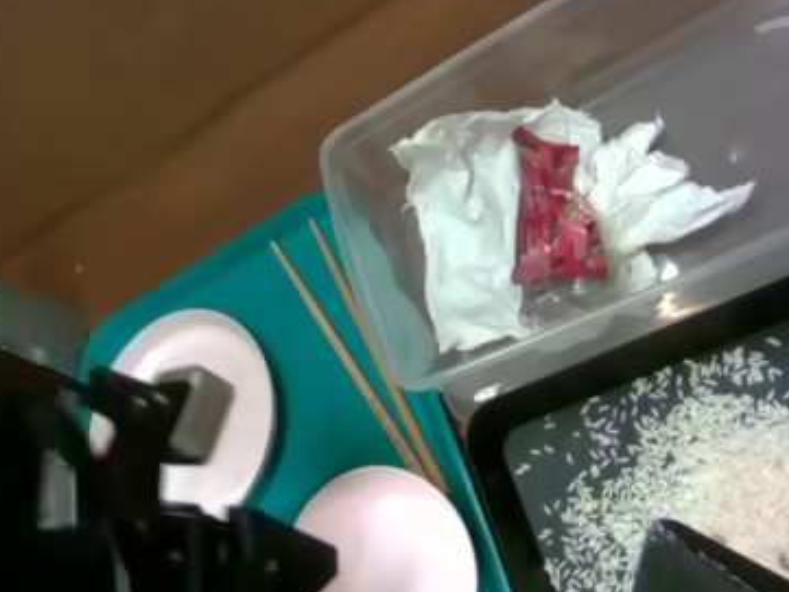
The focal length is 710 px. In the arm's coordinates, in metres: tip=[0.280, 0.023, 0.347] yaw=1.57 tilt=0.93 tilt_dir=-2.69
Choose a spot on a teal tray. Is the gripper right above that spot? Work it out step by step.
Teal tray: pixel (331, 440)
Going straight down, the gripper lands at: (629, 568)
Gap right in the image: about -0.183 m
Gap up in the image: about 0.086 m
Image right, in the arm's axes = (cos(yaw), sin(yaw)) = (cos(1.57), sin(1.57)) = (0.001, 1.000)
Image up, in the arm's axes = (-sin(yaw), cos(yaw)) = (-1.000, 0.001)
Move = gap right * image right + gap up * image up = -0.183 * (0.001, 1.000) + 0.086 * (-1.000, 0.001) = (-0.086, -0.183) m
New position = tip + move = (0.280, 0.023) + (-0.086, -0.183) = (0.194, -0.160) m
Length of the move = sqrt((-0.086)^2 + (-0.183)^2) = 0.202 m
Lined up (within 0.02 m)? 0.202 >= 0.02, so no
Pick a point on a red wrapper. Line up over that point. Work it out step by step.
Red wrapper: pixel (558, 232)
Going straight down, the gripper lands at: (629, 568)
Gap right in the image: about -0.006 m
Gap up in the image: about 0.184 m
Image right, in the arm's axes = (cos(yaw), sin(yaw)) = (cos(1.57), sin(1.57)) = (0.001, 1.000)
Image up, in the arm's axes = (-sin(yaw), cos(yaw)) = (-1.000, 0.001)
Move = gap right * image right + gap up * image up = -0.006 * (0.001, 1.000) + 0.184 * (-1.000, 0.001) = (-0.184, -0.006) m
New position = tip + move = (0.280, 0.023) + (-0.184, -0.006) = (0.096, 0.017) m
Length of the move = sqrt((-0.184)^2 + (-0.006)^2) = 0.184 m
Lined up before the move (within 0.02 m)? 0.184 >= 0.02, so no
